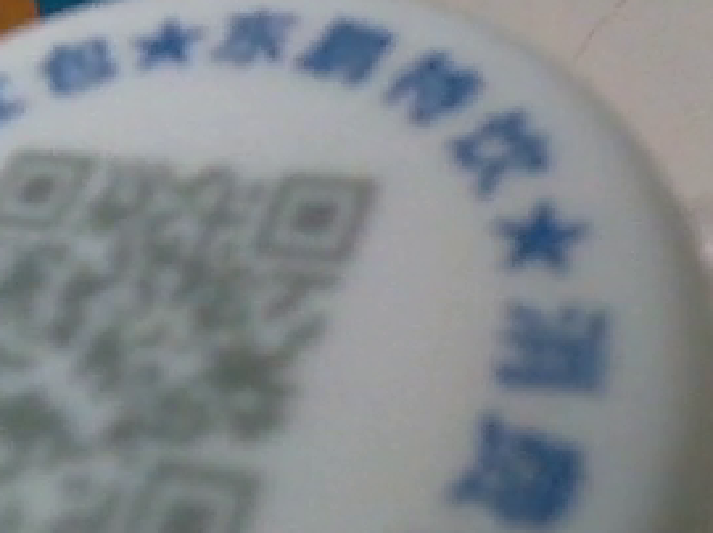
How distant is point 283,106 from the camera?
6.2 centimetres

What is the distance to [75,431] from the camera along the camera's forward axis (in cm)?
5.3

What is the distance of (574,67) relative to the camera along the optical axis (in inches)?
22.52

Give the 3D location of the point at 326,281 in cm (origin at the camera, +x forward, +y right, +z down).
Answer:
(5.6, -0.2, 0.1)

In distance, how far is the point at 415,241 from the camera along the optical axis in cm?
5.6

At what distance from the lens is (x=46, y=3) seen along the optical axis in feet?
2.155

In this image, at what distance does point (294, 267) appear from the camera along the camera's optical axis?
56 millimetres

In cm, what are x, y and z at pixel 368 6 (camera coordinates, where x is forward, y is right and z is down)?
(6.5, 0.1, -1.6)

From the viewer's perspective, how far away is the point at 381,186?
0.191 feet

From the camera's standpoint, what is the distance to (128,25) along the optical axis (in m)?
0.068

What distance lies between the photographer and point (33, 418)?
0.054m

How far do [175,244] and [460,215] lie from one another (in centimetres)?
1.6

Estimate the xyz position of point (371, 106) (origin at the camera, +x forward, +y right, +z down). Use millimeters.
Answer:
(61, 1, -9)
